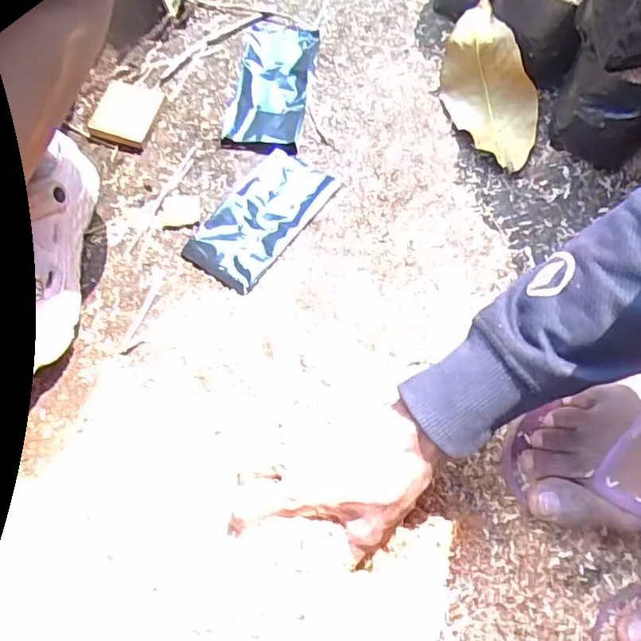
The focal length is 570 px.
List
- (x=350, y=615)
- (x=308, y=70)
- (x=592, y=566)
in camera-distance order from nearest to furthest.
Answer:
(x=350, y=615)
(x=592, y=566)
(x=308, y=70)

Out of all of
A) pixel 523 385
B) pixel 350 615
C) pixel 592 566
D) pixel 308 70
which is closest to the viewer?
pixel 523 385

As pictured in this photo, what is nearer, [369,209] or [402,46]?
[369,209]

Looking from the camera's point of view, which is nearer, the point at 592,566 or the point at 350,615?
the point at 350,615

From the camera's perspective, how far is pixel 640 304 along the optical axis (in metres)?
0.320

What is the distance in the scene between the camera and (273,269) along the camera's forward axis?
20.36 inches

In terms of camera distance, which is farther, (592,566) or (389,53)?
(389,53)

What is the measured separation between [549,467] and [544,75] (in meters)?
0.379

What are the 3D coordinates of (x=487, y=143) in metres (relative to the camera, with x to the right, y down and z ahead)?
(0.168, -0.178, 0.579)

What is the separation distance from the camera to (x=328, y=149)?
573 mm

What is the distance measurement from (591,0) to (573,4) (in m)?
0.054

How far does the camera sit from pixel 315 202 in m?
0.545

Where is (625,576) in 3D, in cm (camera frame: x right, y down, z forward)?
(23.4, 19.6, 44.0)

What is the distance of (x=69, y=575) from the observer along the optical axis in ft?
1.348

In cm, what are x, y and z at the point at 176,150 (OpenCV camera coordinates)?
(-14.2, -16.8, 56.7)

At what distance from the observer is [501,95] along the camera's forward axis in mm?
577

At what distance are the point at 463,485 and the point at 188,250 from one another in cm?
31.0

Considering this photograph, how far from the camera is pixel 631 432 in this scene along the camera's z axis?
425 mm

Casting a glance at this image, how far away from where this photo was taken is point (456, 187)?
56.1 cm

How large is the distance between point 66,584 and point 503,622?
12.37 inches

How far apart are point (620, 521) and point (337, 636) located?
21.9 cm

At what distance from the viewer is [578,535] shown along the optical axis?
0.447 meters

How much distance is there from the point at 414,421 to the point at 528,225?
0.895ft
